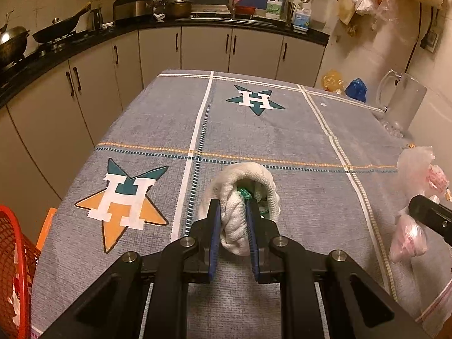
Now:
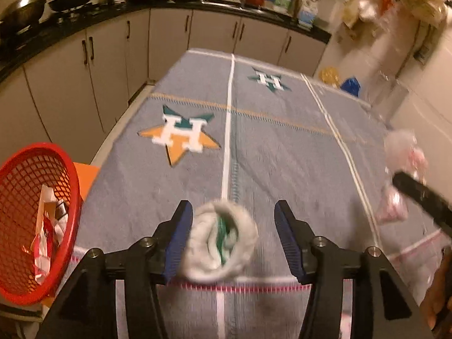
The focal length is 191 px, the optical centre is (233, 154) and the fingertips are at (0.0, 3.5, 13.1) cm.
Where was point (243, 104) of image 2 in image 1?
[214, 142]
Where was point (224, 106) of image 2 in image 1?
[185, 151]
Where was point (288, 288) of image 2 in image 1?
out of view
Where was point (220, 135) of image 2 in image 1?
[170, 201]
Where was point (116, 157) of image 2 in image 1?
[54, 237]
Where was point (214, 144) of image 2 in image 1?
[160, 217]
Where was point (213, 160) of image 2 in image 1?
[155, 244]
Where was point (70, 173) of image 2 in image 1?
[18, 242]
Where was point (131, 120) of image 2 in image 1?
[74, 184]
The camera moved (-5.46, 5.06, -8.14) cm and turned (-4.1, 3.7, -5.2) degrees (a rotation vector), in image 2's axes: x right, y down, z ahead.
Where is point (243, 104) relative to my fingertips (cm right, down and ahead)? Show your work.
Match in image 1: (214, 142)
Lens distortion: small
Without the rotation = (214, 142) rotated by (4.1, -3.7, 5.2) degrees = (203, 126)
Shift in x = 203 - 243 = -40 px
Pixels from centre = 203 - 233 = -30 px
Depth = (focal length × move right - pixels from centre × move ahead) / shift = (191 × (-5.46) - (-30) × (-8.14)) / (-40) = (-1042.86 - 244.2) / (-40) = -1287.06 / (-40) = 32.2 cm
Right of the camera ≈ 1.7 cm
Down from the camera ≈ -8.8 cm
Offset = (right, down, depth) - fingertips = (1.7, -8.8, 32.2) - (0.0, 3.5, 13.1) = (1.7, -12.3, 19.1) cm
Between the fingers? no
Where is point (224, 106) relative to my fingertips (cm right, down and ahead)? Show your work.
Match in image 1: (185, 151)
Lens distortion: small
Without the rotation = (185, 151) rotated by (4.1, -3.7, 5.2) degrees = (173, 132)
Shift in x = 173 - 224 = -51 px
Pixels from centre = 173 - 233 = -60 px
Depth = (focal length × move right - pixels from centre × move ahead) / shift = (191 × (-5.46) - (-60) × (-8.14)) / (-51) = (-1042.86 - 488.4) / (-51) = -1531.26 / (-51) = 30.0 cm
Right of the camera ≈ -1.5 cm
Down from the camera ≈ -7.8 cm
Offset = (right, down, depth) - fingertips = (-1.5, -7.8, 30.0) - (0.0, 3.5, 13.1) = (-1.5, -11.3, 16.9) cm
Between the fingers? no
